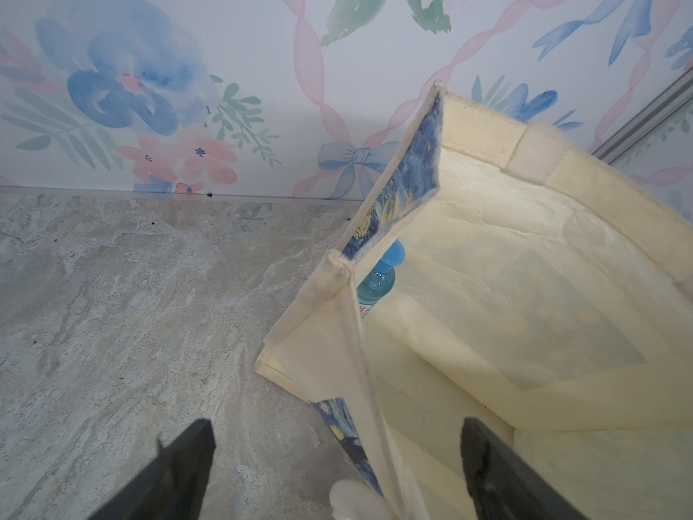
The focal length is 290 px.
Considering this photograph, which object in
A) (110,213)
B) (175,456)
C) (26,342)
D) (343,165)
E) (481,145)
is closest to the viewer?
(175,456)

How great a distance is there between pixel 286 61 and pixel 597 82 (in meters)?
0.492

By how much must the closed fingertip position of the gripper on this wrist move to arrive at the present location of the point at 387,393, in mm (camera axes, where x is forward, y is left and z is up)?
(276, -55, -108)

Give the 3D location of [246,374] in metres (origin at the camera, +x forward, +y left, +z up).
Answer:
(0.332, 0.117, -0.124)

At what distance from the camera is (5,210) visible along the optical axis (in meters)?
0.338

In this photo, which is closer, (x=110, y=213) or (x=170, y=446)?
(x=170, y=446)

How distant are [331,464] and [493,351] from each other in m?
0.230

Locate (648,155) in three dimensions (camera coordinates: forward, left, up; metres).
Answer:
(0.566, -0.566, 0.184)

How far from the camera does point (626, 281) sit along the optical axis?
24.3 centimetres

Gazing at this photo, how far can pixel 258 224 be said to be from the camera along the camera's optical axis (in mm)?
439

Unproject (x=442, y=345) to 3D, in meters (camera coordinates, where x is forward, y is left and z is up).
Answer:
(0.391, -0.128, -0.107)

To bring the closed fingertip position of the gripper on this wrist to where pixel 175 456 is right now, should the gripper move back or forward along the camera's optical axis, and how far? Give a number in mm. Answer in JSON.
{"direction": "back", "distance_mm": 22}

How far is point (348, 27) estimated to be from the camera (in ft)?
1.081

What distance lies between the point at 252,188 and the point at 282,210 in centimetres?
6.3

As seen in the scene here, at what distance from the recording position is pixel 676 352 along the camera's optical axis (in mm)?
234

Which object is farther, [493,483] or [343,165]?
[343,165]

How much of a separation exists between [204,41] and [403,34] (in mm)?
224

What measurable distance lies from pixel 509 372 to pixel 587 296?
0.141 m

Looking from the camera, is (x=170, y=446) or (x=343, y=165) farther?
(x=343, y=165)

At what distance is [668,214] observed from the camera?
21.2 cm

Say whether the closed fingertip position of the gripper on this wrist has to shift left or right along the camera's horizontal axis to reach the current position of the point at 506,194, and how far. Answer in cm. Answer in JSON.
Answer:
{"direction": "right", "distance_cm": 12.8}

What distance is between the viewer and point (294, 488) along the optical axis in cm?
29.3

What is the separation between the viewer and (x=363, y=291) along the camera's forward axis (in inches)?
11.43

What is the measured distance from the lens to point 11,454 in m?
0.243

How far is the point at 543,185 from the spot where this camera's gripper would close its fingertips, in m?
0.228

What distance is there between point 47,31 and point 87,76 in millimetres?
40

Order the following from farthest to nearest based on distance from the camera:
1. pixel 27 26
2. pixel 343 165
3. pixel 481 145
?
pixel 343 165, pixel 27 26, pixel 481 145
